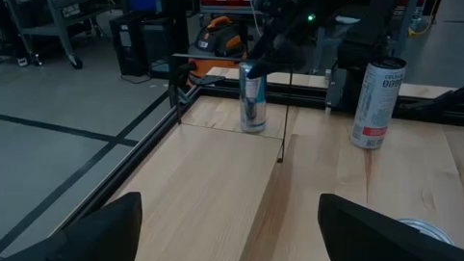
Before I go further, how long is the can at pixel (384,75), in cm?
~16.0 centimeters
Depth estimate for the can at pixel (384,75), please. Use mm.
~490 millimeters
